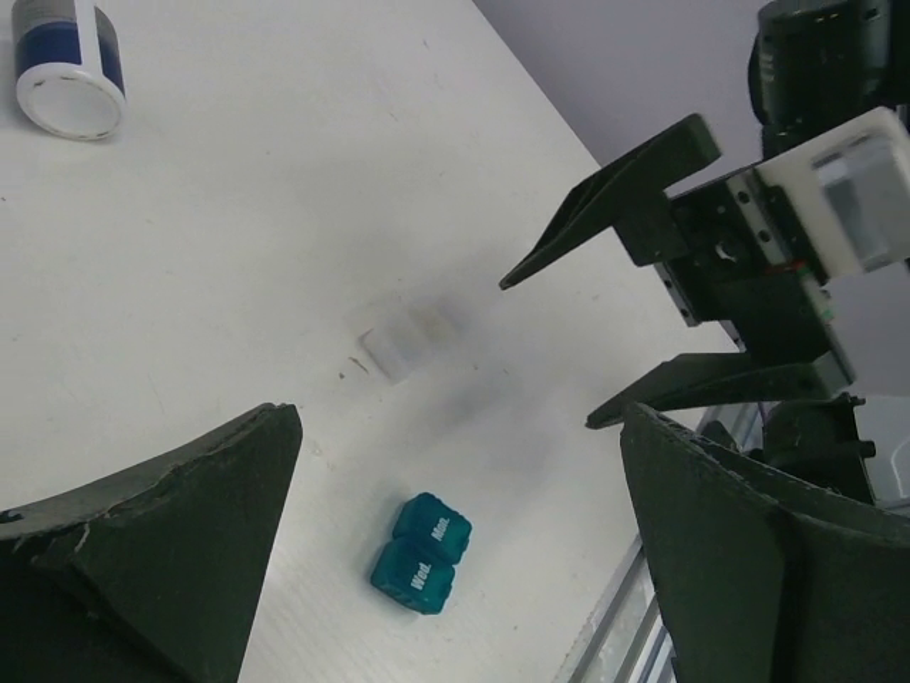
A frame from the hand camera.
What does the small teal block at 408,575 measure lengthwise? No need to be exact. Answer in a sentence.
It's 4 cm long.
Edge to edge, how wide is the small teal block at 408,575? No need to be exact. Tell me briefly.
Best guess: 3 cm.
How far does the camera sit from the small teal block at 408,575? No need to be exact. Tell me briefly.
Depth: 30 cm.
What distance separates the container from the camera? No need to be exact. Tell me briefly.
Maybe 30 cm.
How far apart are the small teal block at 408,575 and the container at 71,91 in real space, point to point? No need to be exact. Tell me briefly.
About 32 cm, straight-line.
